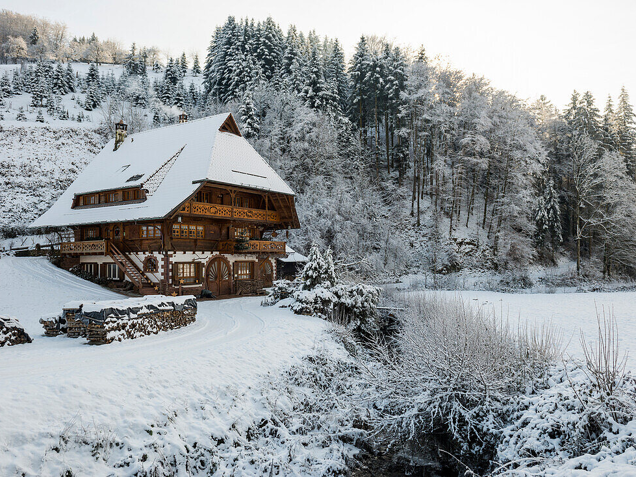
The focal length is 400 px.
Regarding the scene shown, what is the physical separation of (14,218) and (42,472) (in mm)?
43670

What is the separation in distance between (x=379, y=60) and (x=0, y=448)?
163ft

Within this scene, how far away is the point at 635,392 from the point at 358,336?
12.5 m

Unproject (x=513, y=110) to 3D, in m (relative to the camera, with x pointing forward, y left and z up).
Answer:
(39.80, -19.38, 12.65)

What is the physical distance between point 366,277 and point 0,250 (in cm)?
2969

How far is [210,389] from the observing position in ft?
32.6

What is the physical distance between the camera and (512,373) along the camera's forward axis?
958 centimetres

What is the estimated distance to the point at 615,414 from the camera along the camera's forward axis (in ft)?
22.3

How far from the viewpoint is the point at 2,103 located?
6050cm

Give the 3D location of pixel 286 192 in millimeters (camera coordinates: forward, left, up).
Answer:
(28197, 2218, 3199)

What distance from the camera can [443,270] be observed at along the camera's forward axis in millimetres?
36881

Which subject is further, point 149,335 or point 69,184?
point 69,184

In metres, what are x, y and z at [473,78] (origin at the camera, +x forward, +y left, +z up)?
(41.86, -16.24, 16.61)

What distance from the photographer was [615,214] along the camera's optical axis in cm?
3588

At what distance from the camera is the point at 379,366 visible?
11740 millimetres

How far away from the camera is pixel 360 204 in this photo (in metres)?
38.8

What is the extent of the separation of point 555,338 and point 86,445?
1184 centimetres

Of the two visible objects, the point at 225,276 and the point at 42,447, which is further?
the point at 225,276

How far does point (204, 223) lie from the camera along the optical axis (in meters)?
26.3

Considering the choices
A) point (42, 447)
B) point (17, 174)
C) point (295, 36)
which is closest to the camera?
point (42, 447)

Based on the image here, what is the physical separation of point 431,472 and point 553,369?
3.52 metres

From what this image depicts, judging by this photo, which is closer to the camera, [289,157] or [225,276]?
[225,276]

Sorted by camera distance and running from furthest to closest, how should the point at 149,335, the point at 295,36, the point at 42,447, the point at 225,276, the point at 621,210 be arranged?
the point at 295,36 → the point at 621,210 → the point at 225,276 → the point at 149,335 → the point at 42,447
